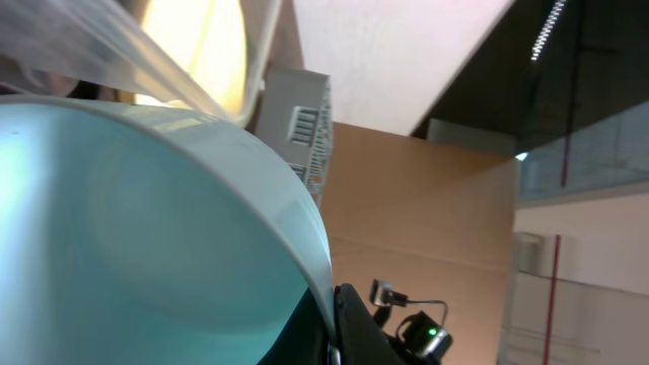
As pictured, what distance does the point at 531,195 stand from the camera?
234.5 centimetres

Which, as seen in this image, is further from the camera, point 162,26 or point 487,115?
point 487,115

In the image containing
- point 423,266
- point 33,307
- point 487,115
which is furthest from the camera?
point 487,115

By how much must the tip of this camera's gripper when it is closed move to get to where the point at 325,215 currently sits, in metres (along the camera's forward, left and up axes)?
(1.063, 0.007, -0.078)

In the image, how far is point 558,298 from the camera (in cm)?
260.8

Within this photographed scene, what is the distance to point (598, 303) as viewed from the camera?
2.460m

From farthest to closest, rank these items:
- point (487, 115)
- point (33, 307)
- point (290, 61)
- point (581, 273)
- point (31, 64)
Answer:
point (581, 273)
point (487, 115)
point (290, 61)
point (31, 64)
point (33, 307)

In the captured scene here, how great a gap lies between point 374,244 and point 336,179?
0.263 metres

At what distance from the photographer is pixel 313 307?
0.253 feet

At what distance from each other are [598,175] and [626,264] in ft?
2.319

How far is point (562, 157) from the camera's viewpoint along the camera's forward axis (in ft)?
6.887

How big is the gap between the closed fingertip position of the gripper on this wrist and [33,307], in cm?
11.1

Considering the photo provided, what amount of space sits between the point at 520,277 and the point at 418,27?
277.3cm

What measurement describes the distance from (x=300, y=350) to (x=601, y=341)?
10.776 feet

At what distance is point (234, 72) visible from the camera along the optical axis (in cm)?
35.5

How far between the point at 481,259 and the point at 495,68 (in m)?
0.817

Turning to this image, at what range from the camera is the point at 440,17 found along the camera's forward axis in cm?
57.7

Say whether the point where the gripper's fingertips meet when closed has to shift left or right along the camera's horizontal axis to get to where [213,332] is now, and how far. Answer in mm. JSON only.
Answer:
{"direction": "left", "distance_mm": 51}

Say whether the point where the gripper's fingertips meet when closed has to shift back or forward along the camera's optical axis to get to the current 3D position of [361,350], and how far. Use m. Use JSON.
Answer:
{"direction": "back", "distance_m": 0.034}

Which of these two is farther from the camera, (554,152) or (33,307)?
(554,152)

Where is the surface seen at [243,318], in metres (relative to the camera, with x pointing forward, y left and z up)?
(0.150, 0.038, -0.062)

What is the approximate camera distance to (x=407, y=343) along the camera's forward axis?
0.558 m

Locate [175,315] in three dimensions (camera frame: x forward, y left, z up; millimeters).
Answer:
(149, 69, -60)

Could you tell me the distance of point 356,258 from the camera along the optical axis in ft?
3.710

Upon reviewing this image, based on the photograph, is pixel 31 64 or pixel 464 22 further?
pixel 464 22

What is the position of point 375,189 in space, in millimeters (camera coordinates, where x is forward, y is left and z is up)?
(1169, -172, -19)

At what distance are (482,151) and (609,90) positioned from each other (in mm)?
1051
